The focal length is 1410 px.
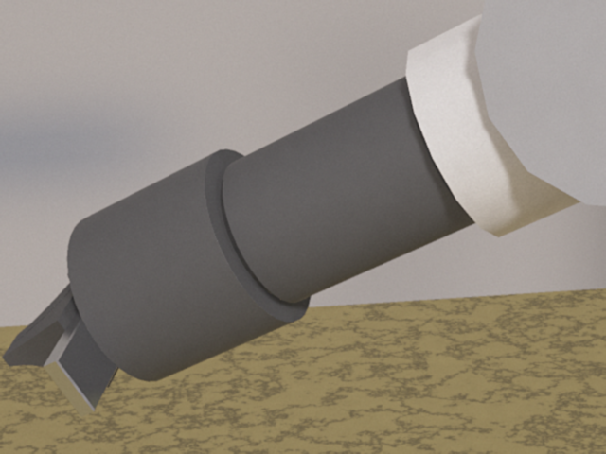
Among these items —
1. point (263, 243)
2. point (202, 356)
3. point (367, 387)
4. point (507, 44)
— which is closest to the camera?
point (507, 44)

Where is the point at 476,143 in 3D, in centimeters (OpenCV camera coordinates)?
(4.9, -2.4, 40.0)

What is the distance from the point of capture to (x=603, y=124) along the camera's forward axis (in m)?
0.375

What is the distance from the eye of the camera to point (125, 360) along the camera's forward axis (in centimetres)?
46.2

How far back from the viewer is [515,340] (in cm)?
413.6

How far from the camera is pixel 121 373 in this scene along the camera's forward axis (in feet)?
12.947

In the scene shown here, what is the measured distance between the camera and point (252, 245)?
438 mm

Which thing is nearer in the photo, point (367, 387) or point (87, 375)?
point (87, 375)

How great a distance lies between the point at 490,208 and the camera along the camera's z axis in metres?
0.411

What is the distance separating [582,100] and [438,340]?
3.811 metres

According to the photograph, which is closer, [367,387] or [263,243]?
[263,243]

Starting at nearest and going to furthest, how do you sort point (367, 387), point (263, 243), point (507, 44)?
point (507, 44)
point (263, 243)
point (367, 387)

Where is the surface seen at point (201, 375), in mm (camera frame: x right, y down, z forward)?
(-282, 410, 3901)

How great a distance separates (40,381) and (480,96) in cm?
361.0

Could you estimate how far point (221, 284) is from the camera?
43.9 cm

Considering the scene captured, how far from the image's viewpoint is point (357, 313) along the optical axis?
177.37 inches

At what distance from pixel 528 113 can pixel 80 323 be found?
0.163m

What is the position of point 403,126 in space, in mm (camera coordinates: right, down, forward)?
(30, -30, 416)

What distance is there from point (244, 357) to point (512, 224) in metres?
3.666

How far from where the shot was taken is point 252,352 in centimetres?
410.7

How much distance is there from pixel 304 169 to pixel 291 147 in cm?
1.2

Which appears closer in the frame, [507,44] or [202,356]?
[507,44]

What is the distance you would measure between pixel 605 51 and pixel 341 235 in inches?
4.01
